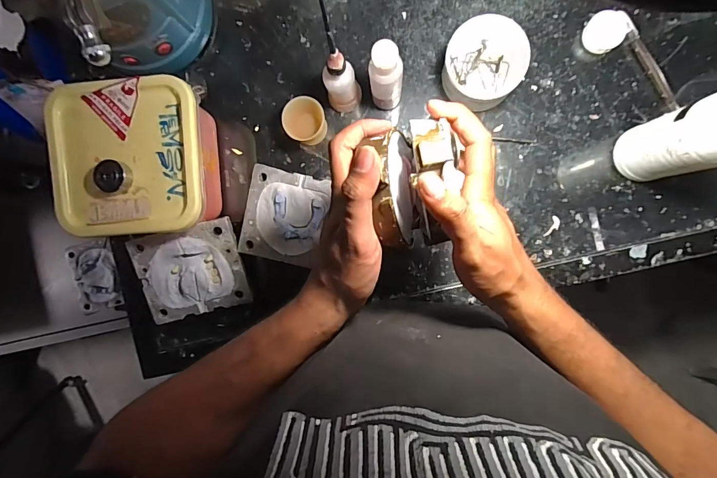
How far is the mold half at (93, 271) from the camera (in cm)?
71.0
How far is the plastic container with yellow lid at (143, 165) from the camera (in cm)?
48.7
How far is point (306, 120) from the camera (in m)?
0.48
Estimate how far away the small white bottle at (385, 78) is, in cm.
45.2
